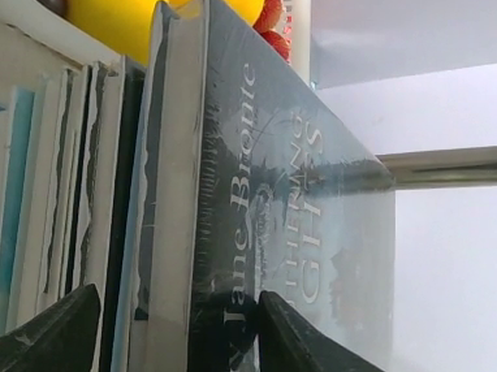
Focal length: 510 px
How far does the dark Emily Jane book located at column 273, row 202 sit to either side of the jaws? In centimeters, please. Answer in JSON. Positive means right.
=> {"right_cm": 3.1}
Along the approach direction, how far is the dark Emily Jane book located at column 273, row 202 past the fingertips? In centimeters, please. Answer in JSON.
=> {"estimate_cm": 3.4}
